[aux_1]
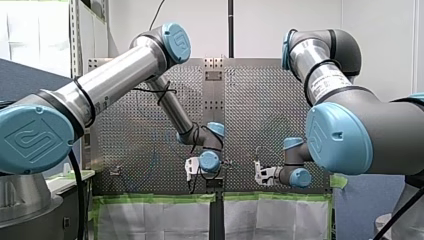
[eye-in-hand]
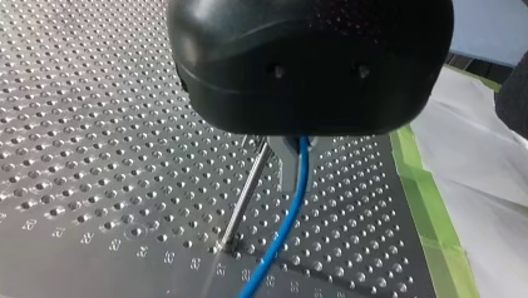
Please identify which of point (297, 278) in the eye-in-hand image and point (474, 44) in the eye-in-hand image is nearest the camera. point (297, 278) in the eye-in-hand image
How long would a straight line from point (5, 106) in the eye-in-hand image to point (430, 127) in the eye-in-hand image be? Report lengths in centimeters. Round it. 56
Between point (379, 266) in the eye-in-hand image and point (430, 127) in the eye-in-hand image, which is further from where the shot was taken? point (430, 127) in the eye-in-hand image
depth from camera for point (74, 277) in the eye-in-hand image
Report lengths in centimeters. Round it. 25
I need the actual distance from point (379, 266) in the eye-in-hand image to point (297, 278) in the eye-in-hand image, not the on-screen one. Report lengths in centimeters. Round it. 9
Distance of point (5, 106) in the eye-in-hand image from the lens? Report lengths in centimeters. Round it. 35
